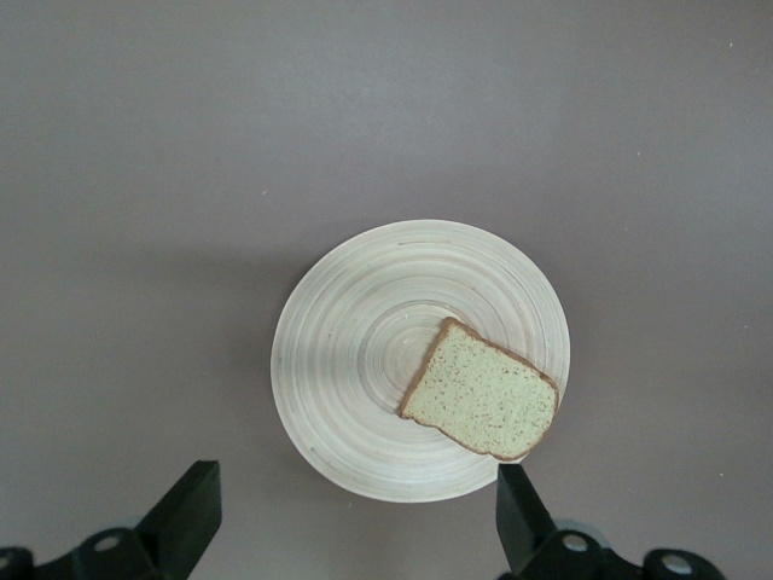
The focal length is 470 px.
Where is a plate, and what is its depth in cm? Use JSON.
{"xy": [360, 319], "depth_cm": 47.0}
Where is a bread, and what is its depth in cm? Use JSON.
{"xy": [476, 392], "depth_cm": 47.4}
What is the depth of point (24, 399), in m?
0.474
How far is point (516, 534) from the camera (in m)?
0.126
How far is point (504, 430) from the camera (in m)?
0.477
